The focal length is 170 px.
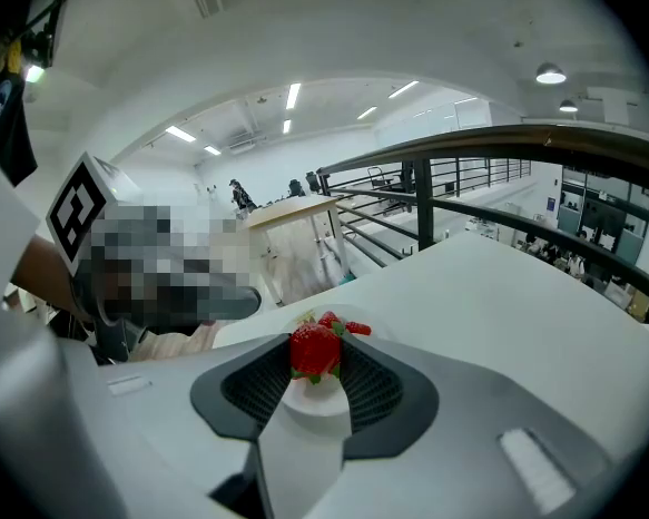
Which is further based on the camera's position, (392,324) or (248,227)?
(248,227)

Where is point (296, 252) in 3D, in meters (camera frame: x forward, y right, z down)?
(2.496, -0.423, -0.109)

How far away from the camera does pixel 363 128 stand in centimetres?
532.9

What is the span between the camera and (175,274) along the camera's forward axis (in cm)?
9.3

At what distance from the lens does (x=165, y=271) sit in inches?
3.45

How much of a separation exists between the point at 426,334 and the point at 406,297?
0.069 m

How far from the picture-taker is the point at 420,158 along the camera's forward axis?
0.505m

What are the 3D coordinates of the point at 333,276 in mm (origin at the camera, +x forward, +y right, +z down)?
(1739, 94, 182)

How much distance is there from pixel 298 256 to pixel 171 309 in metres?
2.274

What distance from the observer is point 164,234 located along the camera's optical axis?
0.410 ft

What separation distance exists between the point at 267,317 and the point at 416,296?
261 mm

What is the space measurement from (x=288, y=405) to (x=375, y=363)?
16.8cm

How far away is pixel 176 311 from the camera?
9.4 centimetres

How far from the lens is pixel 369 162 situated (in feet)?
2.682

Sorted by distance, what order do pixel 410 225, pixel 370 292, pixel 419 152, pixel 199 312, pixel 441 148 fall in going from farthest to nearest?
pixel 410 225
pixel 419 152
pixel 441 148
pixel 370 292
pixel 199 312

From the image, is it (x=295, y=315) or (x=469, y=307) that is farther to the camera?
(x=295, y=315)

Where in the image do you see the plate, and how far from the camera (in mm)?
(317, 402), 153 mm

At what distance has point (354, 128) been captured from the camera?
5275 mm
